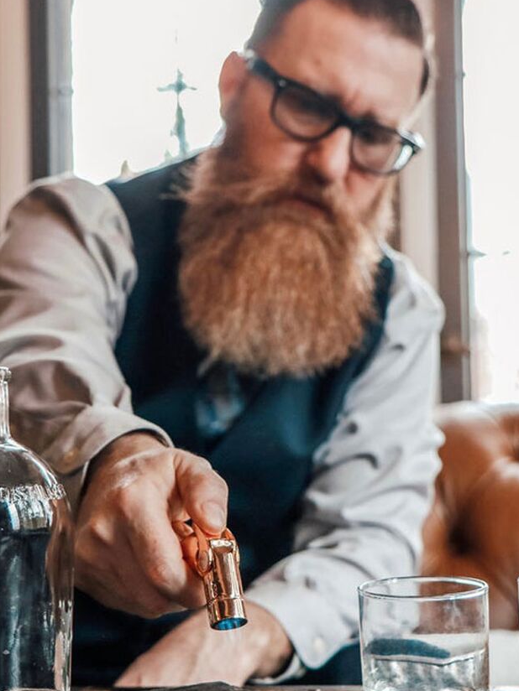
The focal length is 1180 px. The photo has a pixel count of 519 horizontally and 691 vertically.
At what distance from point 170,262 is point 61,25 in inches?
16.8

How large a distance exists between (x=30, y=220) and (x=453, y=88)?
57 centimetres

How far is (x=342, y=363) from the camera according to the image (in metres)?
1.13

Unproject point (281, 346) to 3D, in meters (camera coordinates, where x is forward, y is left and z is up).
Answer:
(1.10, -0.02, 0.00)

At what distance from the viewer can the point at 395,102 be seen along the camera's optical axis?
1.21 metres

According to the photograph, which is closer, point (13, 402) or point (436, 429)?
point (13, 402)

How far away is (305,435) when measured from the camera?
108 cm

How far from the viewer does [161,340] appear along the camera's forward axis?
1.06 m

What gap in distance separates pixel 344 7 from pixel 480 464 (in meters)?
0.59

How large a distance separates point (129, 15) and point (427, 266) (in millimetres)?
491

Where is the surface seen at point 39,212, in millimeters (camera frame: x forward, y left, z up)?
(1155, 216, 130)

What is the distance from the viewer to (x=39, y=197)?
1175 mm

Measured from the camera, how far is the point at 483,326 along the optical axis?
1455 millimetres

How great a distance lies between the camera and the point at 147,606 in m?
0.80

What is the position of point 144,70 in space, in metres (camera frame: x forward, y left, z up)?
(1.22, 0.12, 0.28)

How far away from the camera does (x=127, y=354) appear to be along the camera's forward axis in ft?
3.37

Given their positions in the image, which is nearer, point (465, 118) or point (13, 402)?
point (13, 402)

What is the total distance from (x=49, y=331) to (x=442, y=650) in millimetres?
507

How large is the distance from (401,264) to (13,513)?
2.49 feet

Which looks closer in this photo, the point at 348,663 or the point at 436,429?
the point at 348,663

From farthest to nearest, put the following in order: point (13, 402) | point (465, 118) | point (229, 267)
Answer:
point (465, 118) > point (229, 267) > point (13, 402)

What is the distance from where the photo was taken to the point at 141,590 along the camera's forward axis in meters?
0.77

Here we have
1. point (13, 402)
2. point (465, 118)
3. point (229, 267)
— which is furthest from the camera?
point (465, 118)
